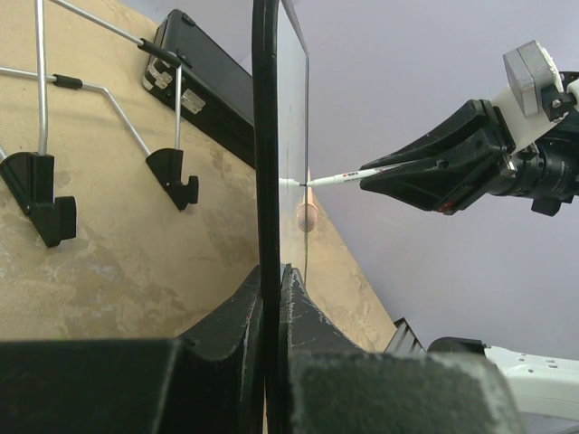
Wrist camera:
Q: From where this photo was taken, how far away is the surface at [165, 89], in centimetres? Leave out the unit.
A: 47.5
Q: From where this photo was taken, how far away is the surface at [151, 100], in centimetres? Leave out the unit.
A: 47.7
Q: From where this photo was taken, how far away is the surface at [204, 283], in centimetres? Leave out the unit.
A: 36.0
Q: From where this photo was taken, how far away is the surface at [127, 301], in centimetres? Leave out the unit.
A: 28.0
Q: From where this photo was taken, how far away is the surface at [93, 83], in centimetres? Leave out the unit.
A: 40.1
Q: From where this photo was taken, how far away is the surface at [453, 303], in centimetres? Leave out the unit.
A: 70.2
